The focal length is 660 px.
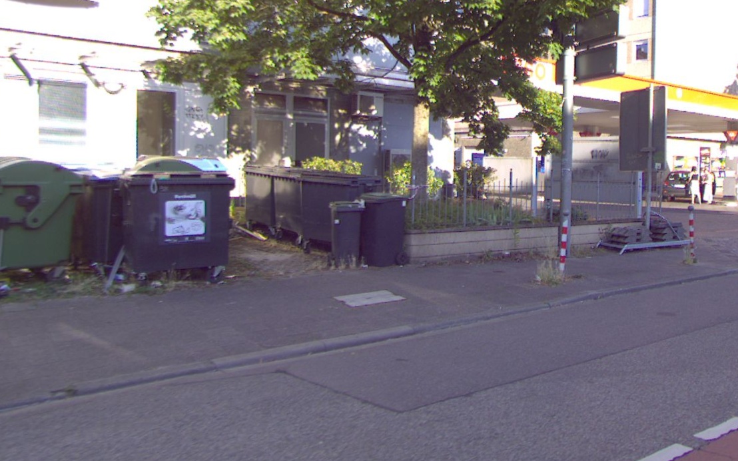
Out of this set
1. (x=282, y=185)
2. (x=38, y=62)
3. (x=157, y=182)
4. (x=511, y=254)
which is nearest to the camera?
(x=157, y=182)

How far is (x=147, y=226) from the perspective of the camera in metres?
8.15

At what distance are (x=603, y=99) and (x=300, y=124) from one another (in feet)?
36.7

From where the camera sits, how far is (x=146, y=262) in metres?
8.20

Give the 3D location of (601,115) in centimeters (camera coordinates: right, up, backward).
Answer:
(1038, 490, -2815)

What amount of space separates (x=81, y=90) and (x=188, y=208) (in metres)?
6.85

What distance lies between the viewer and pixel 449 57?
13368 millimetres

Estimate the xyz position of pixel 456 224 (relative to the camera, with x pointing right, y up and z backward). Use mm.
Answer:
(1437, 83, -10702)

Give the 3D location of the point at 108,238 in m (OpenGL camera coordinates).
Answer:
(-3.17, -0.08, -8.74)

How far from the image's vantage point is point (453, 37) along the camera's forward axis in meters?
11.5

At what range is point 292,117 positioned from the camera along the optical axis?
1614 cm

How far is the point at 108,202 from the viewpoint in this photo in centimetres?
868

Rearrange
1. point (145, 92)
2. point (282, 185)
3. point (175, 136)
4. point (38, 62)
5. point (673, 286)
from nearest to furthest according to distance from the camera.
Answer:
point (673, 286) → point (282, 185) → point (38, 62) → point (175, 136) → point (145, 92)

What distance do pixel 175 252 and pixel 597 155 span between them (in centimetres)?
978

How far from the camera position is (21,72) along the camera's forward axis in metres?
13.1

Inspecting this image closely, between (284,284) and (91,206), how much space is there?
255cm

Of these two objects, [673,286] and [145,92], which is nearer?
[673,286]

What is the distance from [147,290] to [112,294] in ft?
1.21

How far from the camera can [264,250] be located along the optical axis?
36.8 feet

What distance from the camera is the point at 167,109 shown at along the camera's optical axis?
1571cm

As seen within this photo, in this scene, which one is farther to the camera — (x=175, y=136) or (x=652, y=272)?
(x=175, y=136)

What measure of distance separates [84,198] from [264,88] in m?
7.41

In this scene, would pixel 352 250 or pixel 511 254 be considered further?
pixel 511 254
